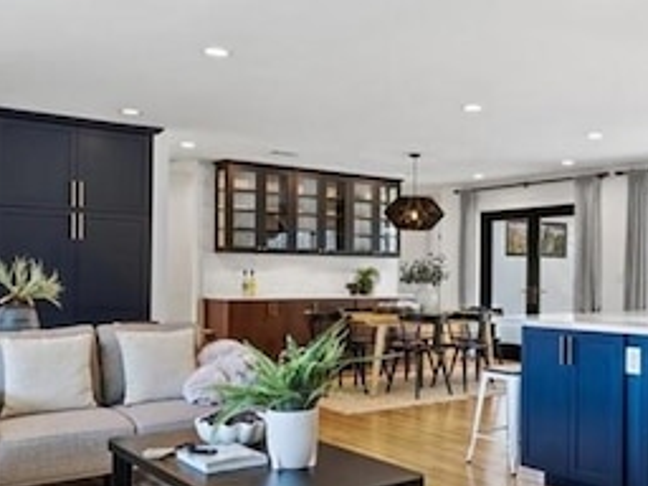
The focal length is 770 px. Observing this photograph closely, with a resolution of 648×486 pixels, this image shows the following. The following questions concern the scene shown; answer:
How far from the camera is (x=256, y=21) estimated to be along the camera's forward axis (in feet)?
13.3

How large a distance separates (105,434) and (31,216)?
309 cm

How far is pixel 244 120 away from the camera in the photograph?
670 cm

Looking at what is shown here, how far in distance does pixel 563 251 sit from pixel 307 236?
3406 mm

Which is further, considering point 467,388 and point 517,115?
point 467,388

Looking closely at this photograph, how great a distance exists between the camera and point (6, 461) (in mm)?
3880

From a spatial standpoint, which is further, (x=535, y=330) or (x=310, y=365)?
(x=535, y=330)

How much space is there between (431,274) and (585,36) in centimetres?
633

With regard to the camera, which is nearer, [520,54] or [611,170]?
[520,54]

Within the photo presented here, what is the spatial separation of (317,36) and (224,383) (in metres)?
2.03

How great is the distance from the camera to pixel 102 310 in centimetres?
698

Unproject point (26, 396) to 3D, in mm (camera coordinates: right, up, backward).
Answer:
(-1507, -815, -4313)

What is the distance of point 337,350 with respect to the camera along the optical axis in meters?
2.82

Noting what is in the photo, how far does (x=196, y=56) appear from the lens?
4774 mm

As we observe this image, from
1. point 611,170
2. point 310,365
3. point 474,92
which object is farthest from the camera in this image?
point 611,170

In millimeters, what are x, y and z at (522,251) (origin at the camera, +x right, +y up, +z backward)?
(2818, -125, -10486)

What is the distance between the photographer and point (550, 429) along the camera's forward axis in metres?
4.05

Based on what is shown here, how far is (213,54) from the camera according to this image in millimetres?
4698

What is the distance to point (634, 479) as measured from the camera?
3.56 meters

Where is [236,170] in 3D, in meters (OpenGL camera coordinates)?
(-0.91, 0.79, -9.07)

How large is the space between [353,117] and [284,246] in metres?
3.20

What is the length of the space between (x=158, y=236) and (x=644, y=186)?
17.0 ft

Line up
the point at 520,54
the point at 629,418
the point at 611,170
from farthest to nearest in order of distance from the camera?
the point at 611,170 → the point at 520,54 → the point at 629,418
